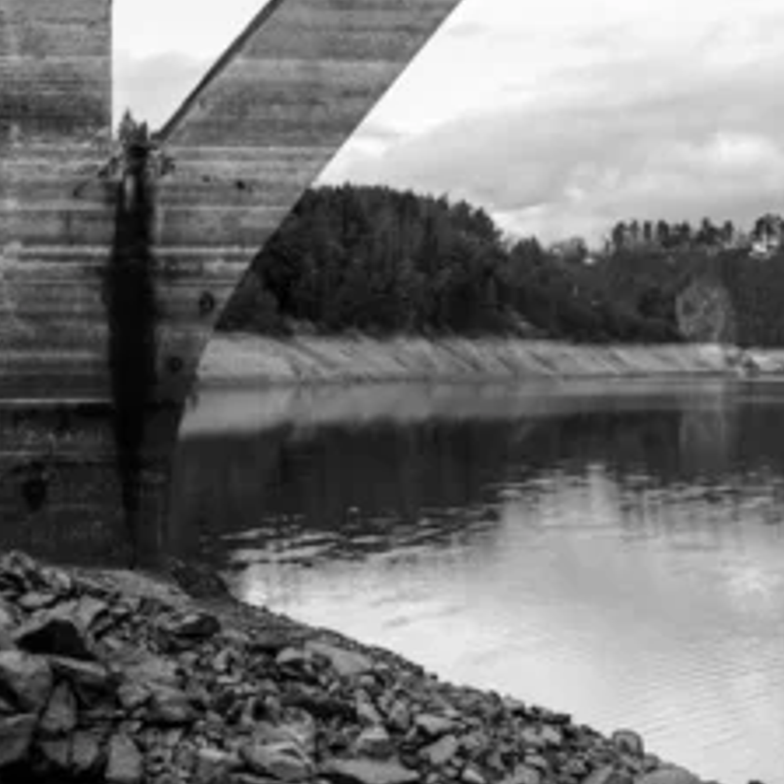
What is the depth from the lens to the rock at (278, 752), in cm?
602.7
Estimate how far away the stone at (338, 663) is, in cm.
884.4
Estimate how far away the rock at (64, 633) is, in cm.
675.0
